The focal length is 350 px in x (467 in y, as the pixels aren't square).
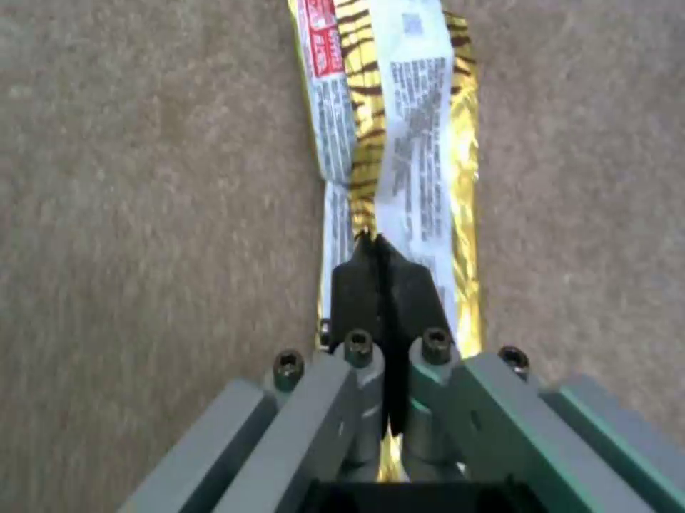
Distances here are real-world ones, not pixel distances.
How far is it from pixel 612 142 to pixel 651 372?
0.107 metres

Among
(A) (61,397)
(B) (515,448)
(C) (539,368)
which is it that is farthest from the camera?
(C) (539,368)

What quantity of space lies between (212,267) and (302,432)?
9.2cm

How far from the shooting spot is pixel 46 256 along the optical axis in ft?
0.413

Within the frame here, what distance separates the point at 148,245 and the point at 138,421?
5.0cm

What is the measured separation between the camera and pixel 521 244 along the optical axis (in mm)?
187

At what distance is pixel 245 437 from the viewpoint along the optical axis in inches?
2.74

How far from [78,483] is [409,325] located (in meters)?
0.119

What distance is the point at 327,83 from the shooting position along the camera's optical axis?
143 millimetres

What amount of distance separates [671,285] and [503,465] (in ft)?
0.742

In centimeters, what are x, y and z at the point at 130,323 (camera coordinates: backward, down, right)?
(-13.0, 1.9, -8.0)

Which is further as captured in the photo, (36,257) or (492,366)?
(36,257)

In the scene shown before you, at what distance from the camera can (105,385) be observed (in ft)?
0.408

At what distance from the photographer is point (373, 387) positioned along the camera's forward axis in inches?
3.52

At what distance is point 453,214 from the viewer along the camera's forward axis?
158mm

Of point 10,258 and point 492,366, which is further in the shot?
point 10,258

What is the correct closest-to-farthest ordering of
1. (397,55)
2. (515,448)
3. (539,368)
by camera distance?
(515,448) → (397,55) → (539,368)

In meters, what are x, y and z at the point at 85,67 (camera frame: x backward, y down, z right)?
(-0.140, -0.057, -0.104)

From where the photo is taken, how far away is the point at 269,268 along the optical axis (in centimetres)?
14.8

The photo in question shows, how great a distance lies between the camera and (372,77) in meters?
0.143

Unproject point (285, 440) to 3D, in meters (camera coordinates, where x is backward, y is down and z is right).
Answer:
(-0.063, 0.025, -0.010)

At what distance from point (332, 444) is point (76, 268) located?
11.4cm
